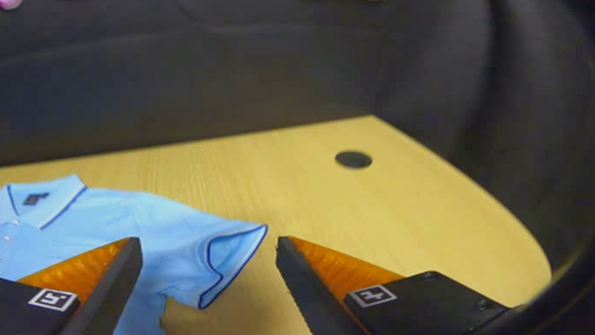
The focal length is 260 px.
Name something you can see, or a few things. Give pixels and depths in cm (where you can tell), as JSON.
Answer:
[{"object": "black cloth wall", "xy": [255, 69], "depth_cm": 36.5}, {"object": "wooden table", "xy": [410, 207]}]

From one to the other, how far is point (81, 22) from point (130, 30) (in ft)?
0.23

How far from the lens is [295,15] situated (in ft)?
1.03

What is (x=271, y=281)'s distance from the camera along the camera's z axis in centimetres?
20.9

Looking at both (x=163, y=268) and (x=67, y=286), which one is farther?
(x=163, y=268)

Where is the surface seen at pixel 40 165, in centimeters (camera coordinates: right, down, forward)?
(-44.8, 0.6, 29.5)

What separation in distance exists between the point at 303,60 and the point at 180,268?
0.37 meters

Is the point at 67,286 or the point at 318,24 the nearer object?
the point at 67,286

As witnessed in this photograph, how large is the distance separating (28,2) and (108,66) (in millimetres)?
175

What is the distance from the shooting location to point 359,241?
253 millimetres

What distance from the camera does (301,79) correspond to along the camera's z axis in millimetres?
417

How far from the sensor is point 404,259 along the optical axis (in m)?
0.23

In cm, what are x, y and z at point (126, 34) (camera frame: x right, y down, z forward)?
(-19.3, -18.9, 22.8)

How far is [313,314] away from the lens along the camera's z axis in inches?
3.70

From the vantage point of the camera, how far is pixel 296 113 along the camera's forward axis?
47.6 centimetres

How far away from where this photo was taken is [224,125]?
425 millimetres

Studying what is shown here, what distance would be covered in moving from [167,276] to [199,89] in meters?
0.29
